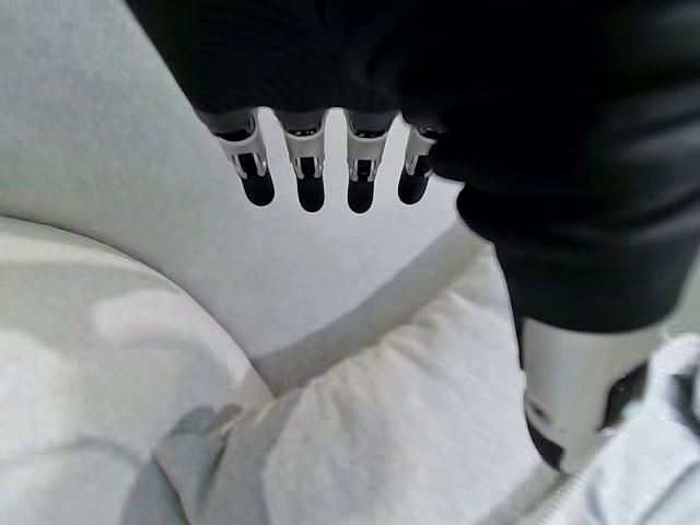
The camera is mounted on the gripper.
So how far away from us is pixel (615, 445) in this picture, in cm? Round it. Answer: The camera is 23 cm from pixel (615, 445).
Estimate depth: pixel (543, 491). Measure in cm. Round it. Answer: The depth is 22 cm.
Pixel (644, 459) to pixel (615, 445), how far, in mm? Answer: ~21 mm
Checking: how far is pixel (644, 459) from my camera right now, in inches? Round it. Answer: Estimated at 9 in.
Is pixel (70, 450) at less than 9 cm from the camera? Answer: no
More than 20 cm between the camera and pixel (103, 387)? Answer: yes
